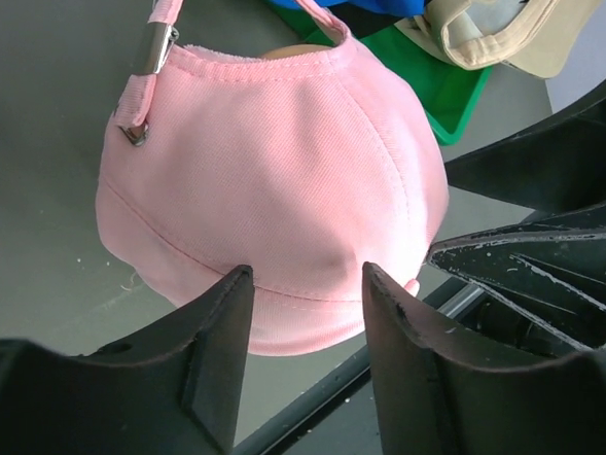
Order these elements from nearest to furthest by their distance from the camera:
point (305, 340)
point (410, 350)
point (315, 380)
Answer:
point (410, 350) → point (305, 340) → point (315, 380)

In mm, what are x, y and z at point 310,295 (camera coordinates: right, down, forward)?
(3, 27, 161)

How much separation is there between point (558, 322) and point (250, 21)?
0.35 meters

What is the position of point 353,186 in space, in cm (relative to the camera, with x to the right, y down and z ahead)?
(1.9, -1.5, 15.2)

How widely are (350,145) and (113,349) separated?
0.353 ft

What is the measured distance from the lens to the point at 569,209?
9.15 inches

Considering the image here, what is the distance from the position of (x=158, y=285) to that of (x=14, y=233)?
19.1 cm

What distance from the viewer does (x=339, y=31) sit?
6.88 inches

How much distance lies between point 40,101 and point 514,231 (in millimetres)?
332

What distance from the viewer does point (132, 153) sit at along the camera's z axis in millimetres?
153

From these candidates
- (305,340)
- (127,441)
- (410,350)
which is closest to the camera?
(127,441)

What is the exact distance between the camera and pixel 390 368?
96 mm

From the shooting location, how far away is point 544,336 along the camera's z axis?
0.44 m

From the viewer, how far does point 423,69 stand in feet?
1.54

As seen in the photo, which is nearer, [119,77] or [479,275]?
[479,275]

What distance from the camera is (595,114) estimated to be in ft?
0.65

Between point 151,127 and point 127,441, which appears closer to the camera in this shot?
point 127,441

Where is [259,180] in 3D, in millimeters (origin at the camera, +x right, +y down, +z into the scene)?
(-16, -17, 148)

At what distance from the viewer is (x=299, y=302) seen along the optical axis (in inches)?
6.42

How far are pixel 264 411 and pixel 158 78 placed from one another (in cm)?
35.1

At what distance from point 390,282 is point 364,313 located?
0.078 ft

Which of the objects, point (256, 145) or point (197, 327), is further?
point (256, 145)

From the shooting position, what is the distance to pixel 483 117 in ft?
1.75
